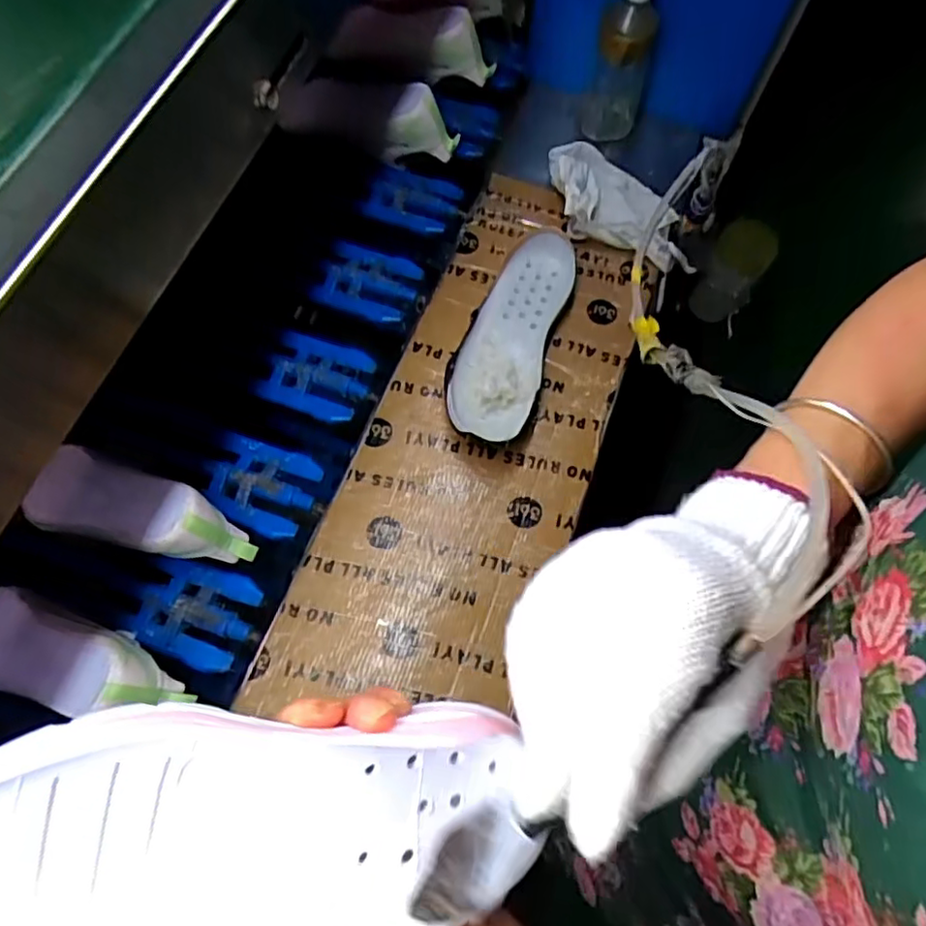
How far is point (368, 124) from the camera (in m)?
0.76
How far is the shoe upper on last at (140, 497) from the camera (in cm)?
59.4
